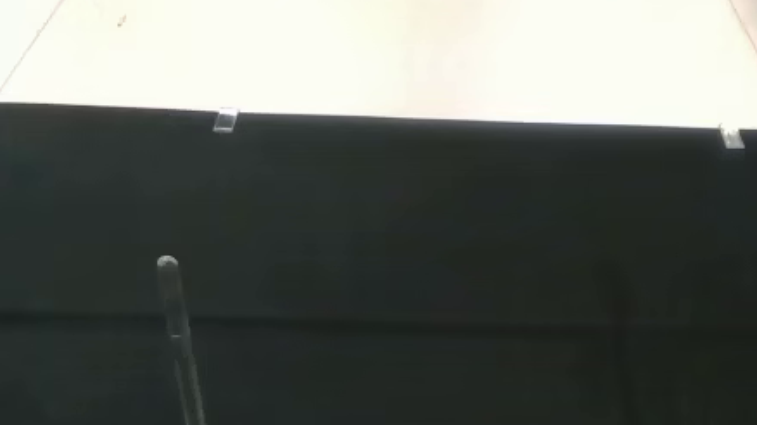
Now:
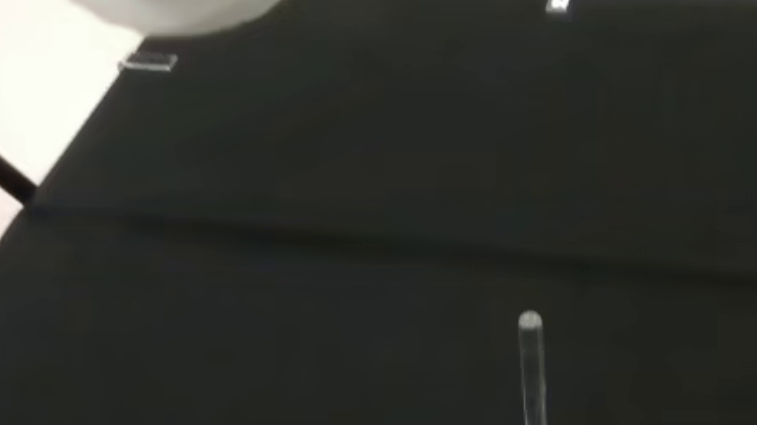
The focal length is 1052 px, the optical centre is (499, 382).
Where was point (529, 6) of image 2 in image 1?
[198, 128]
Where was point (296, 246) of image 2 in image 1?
out of view
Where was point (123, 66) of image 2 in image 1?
out of view
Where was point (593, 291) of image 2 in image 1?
[265, 342]
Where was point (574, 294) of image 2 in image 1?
[248, 346]
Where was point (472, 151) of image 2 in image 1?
[147, 239]
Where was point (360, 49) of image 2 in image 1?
[33, 162]
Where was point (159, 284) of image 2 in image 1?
out of view
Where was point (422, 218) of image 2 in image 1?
[99, 295]
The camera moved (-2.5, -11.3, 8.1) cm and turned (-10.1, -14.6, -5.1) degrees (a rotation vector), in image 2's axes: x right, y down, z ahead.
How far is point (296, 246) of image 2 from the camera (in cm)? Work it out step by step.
In image 1: out of view, so can't triangulate
Estimated depth ≈ 74.3 cm
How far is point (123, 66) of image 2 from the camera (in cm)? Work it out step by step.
In image 1: out of view, so can't triangulate
Estimated depth ≈ 89.7 cm
